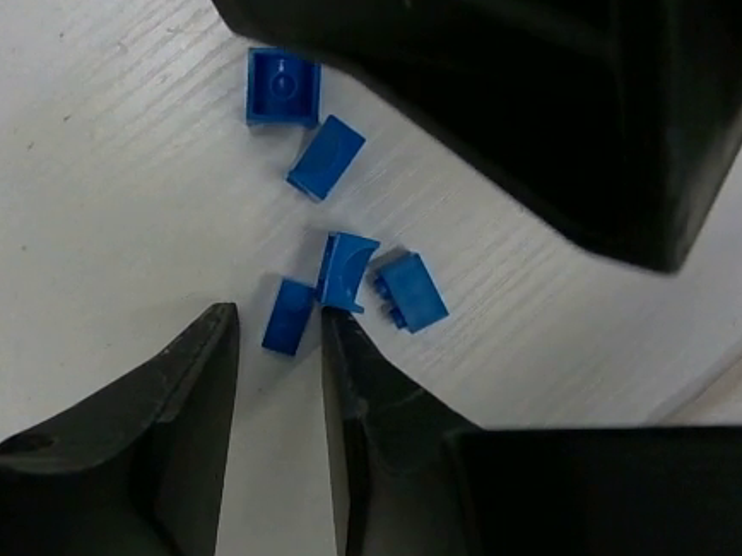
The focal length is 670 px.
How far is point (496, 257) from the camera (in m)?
0.16
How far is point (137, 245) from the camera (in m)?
0.15
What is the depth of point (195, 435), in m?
0.10
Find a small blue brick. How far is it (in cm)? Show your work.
Location: (329, 156)
Opposite edges: (303, 191), (348, 127)
Apparent span = sqrt((348 - 303)^2 + (191 - 127)^2) = 78 px
Physical span ≈ 1.7 cm
Depth = focal length * physical span / apparent span = 670 * 1.7 / 78 = 14.6 cm
